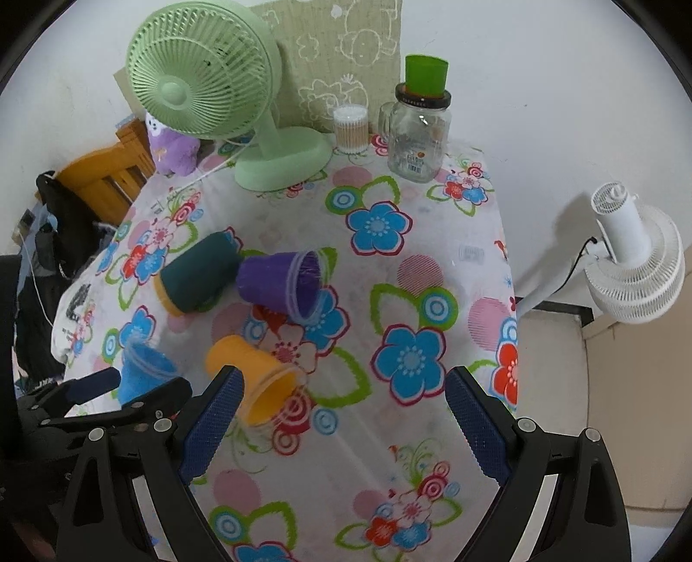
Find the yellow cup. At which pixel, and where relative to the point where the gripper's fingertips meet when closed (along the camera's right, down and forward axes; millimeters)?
[255,378], offset (-74, 33, 75)

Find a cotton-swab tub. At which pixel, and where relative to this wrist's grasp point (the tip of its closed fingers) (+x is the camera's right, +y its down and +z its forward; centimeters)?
(350, 130), offset (0.9, -30.1, 23.9)

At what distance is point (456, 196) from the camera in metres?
0.35

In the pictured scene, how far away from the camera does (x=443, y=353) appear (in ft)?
0.86

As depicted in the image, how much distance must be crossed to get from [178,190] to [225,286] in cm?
28.5

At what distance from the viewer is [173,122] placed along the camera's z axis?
234 millimetres

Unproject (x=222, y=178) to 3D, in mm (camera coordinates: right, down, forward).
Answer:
(-224, -214, 420)

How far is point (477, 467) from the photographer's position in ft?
0.68

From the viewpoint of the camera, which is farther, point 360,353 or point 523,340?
point 523,340

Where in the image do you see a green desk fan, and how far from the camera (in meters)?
[242,113], 0.238 meters

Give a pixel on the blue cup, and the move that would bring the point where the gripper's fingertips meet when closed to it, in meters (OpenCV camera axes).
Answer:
[145, 372], offset (-0.212, 0.046, 0.088)

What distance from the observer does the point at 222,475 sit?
0.22 m

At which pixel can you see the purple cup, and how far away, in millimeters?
(281, 283), 239 millimeters

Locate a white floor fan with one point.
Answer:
(631, 264)

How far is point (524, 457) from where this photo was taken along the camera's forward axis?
5.1 cm

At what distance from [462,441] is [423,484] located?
2.34 inches

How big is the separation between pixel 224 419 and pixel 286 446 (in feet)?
0.59

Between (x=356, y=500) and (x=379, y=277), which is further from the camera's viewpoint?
(x=379, y=277)

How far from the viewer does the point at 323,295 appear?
0.997 feet

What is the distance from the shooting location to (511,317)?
0.27 metres

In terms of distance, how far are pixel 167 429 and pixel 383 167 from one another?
0.43m

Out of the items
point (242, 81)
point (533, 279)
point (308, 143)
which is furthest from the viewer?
point (533, 279)

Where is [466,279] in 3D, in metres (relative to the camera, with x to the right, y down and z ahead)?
(0.147, -0.019, 0.297)
